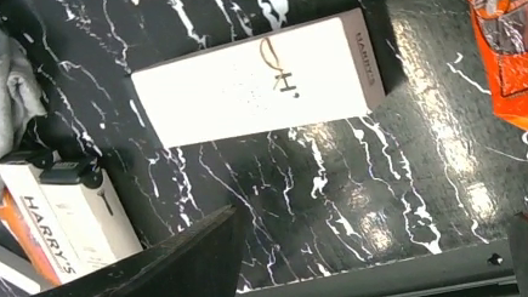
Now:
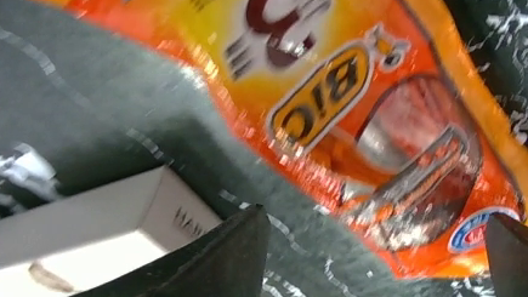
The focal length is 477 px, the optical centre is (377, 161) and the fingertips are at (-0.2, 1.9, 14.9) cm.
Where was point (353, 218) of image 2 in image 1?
[483, 2]
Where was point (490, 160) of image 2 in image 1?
out of view
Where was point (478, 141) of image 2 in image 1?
out of view
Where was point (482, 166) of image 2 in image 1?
out of view
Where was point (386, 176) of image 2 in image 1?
out of view
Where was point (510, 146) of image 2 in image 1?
out of view
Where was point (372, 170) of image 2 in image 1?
out of view
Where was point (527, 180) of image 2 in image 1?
out of view
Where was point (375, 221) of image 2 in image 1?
[495, 12]
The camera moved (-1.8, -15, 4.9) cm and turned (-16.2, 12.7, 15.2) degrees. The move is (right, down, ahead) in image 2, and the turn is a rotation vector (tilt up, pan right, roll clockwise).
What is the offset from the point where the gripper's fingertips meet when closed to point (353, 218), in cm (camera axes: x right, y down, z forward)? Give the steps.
Match in image 1: (483, 2)
Lens distortion: small
With the camera's turn undone = (483, 2) rotated by (16.2, -12.7, -15.2) degrees = (313, -175)
Parallax in y = -175 - 218 = -393 px
Pixels from centre = -175 - 161 = -336 px
Depth = (focal length * move down - pixels from centre * move ahead) / parallax = (477 * (-15) - (-336) * 4.9) / (-393) = (-7155 - (-1646.4)) / (-393) = -5508.6 / (-393) = 14.0 cm
Right of the camera = (x - centre x) * depth / focal length = (353 - 377) * 14.0 / 477 = -0.7 cm
Down from the camera = (y - centre y) * depth / focal length = (218 - 161) * 14.0 / 477 = 1.7 cm
Offset = (right, down, depth) - fingertips = (-0.7, 1.7, 14.0) - (-0.2, 1.9, 14.9) = (-0.5, -0.2, -0.9) cm
Between the fingers? yes
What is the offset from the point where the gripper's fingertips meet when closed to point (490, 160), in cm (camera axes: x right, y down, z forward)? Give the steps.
Match in image 1: out of view, so can't triangulate
Depth by eye ~ 14.4 cm
Right of the camera = (x - centre x) * depth / focal length = (490 - 377) * 14.4 / 477 = 3.4 cm
Down from the camera = (y - centre y) * depth / focal length = (160 - 161) * 14.4 / 477 = 0.0 cm
Offset = (right, down, depth) - fingertips = (3.4, 0.0, 14.4) - (-0.2, 1.9, 14.9) = (3.6, -1.9, -0.5) cm
Between the fingers? maybe
